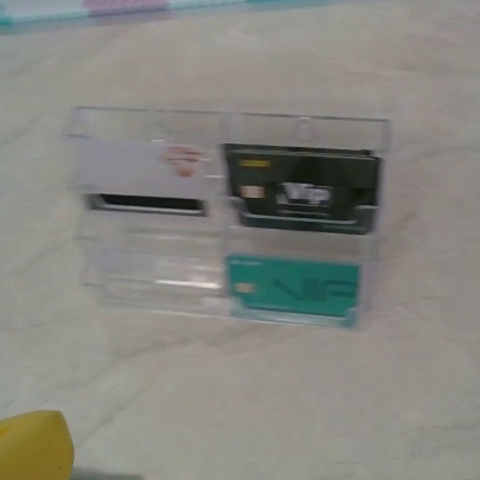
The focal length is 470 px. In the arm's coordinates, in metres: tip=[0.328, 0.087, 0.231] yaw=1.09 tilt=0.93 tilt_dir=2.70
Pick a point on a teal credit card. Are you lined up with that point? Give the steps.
Teal credit card: pixel (274, 285)
Where the gripper would land if lowered vertically: (321, 473)
Offset right in the picture ≈ -0.026 m
Offset up in the picture ≈ 0.110 m
Picture right, in the arm's axes = (cos(yaw), sin(yaw)) = (cos(1.09), sin(1.09)) = (0.462, 0.887)
Picture up, in the arm's axes = (-sin(yaw), cos(yaw)) = (-0.887, 0.462)
Move = offset right · picture right + offset up · picture up = -0.026 · (0.462, 0.887) + 0.110 · (-0.887, 0.462) = (-0.110, 0.028) m
New position = tip + move = (0.328, 0.087) + (-0.110, 0.028) = (0.218, 0.115) m
Distance to move = √((-0.110)² + 0.028²) = 0.114 m
Lined up (within 0.02 m)? 0.114 ≥ 0.02, so no
